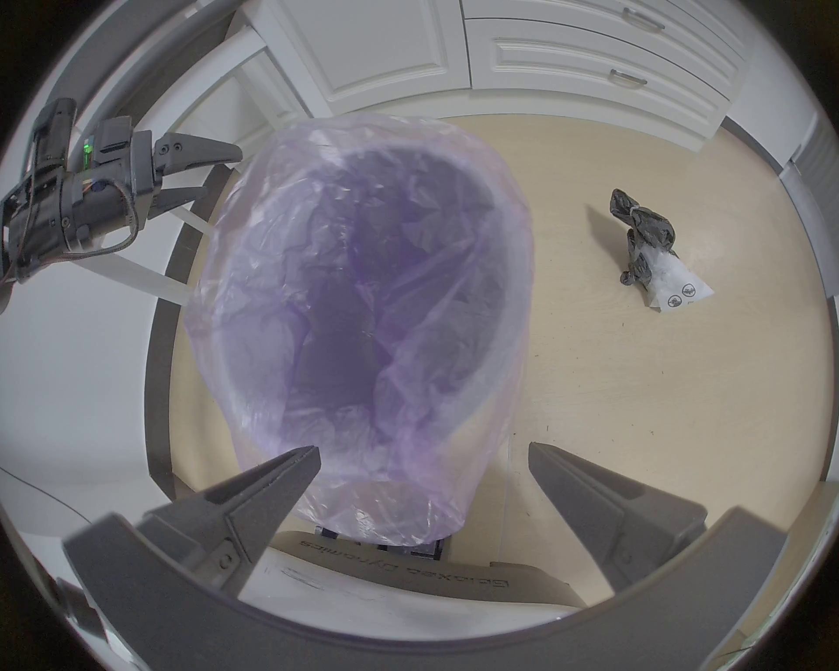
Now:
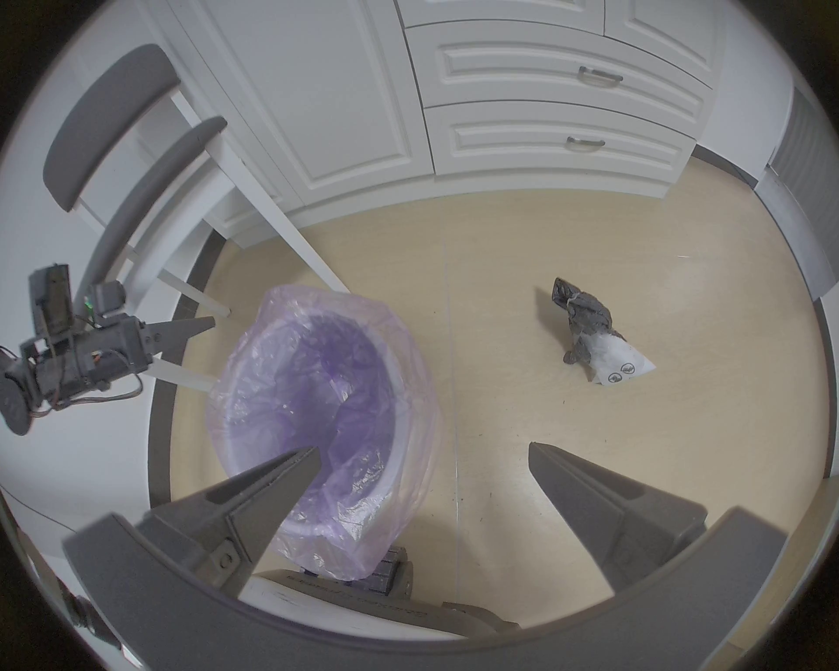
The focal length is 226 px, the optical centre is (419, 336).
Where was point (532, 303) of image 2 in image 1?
[585, 219]
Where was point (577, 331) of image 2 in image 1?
[639, 245]
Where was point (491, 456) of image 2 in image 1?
[548, 381]
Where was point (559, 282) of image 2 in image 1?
[617, 193]
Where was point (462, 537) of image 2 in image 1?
[512, 481]
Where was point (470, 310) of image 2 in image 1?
hidden
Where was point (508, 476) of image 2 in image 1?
[567, 405]
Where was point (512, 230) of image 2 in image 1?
[556, 149]
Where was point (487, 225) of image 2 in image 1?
[528, 143]
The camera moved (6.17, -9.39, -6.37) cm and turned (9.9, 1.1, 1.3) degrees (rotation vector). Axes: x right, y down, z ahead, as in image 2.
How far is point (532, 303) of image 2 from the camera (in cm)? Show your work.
In image 1: (585, 219)
Lens distortion: too large to triangulate
Depth ≈ 43.5 cm
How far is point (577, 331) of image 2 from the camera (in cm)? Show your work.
In image 1: (639, 245)
Lens distortion: too large to triangulate
Depth ≈ 33.2 cm
